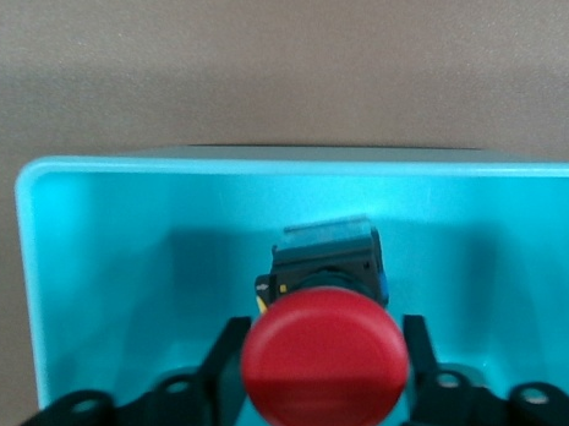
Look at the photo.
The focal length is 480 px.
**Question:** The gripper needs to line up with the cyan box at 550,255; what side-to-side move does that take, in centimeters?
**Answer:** I'd say 7.1 cm to the right.

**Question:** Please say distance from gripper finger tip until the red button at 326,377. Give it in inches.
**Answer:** The fingertips are 2.2 in from the red button at 326,377.

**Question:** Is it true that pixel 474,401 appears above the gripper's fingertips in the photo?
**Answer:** No.

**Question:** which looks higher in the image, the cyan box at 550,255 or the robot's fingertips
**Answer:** The cyan box at 550,255 is higher in the image.

